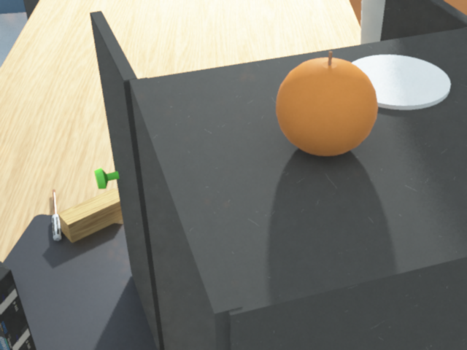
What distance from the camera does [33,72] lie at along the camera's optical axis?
149.4 centimetres

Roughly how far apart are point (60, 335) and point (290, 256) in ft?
1.877

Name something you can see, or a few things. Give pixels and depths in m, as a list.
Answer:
- screwdriver [55, 220]: 1.047 m
- block [90, 215]: 1.020 m

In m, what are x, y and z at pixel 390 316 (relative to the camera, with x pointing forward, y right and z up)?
(0.409, 0.100, -0.090)

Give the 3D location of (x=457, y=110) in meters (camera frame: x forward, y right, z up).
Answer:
(0.534, 0.187, 0.054)

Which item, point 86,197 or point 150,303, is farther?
point 86,197

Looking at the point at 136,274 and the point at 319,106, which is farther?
the point at 136,274

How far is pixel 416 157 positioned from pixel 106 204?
65.6cm

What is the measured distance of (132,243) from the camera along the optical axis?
0.844 m

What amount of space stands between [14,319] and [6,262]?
26.6 cm

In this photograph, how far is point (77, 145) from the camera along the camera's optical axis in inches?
49.12

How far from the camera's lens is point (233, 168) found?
47.5 cm

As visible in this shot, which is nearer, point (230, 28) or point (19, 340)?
point (19, 340)

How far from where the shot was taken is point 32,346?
0.792 metres

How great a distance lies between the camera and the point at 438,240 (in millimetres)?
409

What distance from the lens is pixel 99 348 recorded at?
0.856m

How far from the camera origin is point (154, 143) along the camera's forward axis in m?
0.503

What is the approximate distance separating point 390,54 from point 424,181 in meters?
0.202
